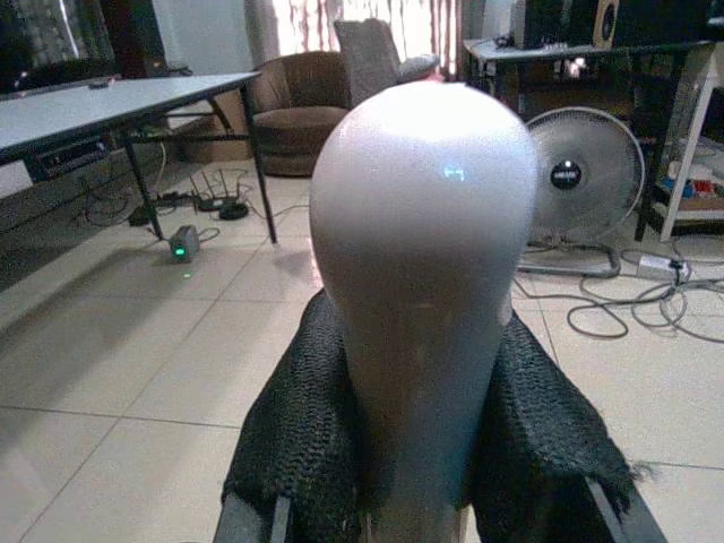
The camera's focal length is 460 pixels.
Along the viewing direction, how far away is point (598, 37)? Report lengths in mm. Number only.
1417
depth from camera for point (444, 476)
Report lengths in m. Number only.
0.065
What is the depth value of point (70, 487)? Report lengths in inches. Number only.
35.3
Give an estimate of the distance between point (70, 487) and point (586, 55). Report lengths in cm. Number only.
165.7
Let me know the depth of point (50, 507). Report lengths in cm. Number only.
86.8
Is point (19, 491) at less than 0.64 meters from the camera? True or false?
False.
